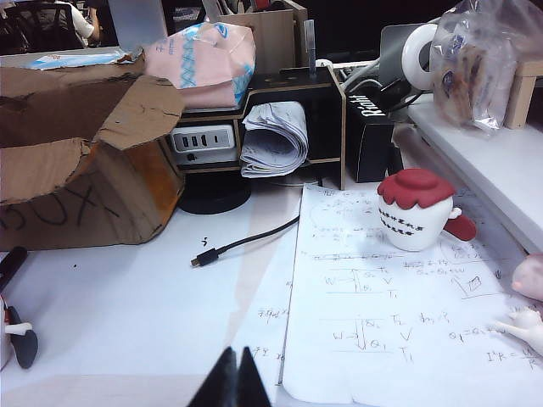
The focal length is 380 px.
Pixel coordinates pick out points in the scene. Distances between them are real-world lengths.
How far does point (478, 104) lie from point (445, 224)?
0.625 feet

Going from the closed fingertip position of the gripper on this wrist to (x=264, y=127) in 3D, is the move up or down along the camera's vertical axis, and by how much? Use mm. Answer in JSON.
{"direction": "up", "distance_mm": 120}

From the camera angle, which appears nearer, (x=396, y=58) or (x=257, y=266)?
(x=257, y=266)

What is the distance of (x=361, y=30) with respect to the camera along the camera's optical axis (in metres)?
0.78

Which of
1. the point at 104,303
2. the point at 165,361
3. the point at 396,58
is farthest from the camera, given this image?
the point at 396,58

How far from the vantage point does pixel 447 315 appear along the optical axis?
303 millimetres

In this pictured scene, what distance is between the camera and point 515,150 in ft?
1.42

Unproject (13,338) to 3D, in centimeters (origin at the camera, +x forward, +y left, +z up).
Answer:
(28.5, 19.4, -10.1)

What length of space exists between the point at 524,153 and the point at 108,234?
45.8cm

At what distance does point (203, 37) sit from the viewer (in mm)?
464

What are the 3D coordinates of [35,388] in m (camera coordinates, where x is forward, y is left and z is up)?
(0.270, 0.169, -0.131)

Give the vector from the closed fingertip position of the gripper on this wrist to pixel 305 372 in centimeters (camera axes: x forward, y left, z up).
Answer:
(16.8, -2.9, -7.9)

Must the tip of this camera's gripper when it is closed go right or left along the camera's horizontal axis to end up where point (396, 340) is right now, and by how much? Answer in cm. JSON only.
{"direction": "right", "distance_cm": 9.7}

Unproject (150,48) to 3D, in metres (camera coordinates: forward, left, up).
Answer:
(0.437, 0.142, 0.173)

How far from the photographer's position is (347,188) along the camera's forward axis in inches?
19.70

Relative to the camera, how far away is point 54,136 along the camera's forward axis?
0.43 meters

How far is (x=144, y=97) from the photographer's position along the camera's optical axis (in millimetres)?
365

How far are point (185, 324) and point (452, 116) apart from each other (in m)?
0.42

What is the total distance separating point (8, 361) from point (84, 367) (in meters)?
0.06

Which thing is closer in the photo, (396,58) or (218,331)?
(218,331)

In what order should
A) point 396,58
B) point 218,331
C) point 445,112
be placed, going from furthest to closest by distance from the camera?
1. point 396,58
2. point 445,112
3. point 218,331

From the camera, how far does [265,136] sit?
482mm

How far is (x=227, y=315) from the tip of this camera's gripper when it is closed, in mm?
232

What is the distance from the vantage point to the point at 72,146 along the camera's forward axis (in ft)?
1.05

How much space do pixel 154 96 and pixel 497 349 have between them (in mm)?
353

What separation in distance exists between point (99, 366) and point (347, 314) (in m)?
0.19

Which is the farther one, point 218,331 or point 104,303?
point 104,303
